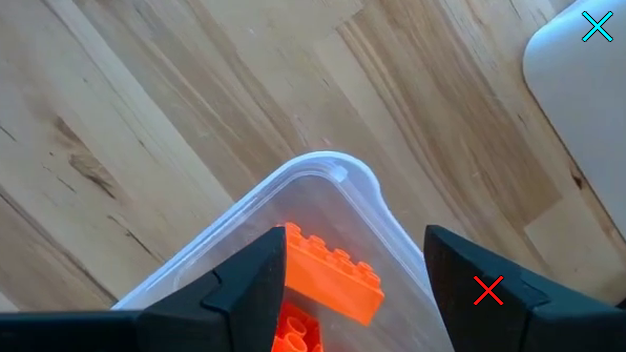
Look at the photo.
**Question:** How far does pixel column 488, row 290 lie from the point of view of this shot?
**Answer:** about 69 mm

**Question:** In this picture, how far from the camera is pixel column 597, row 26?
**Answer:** about 148 mm

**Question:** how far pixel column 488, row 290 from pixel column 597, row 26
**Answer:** about 151 mm

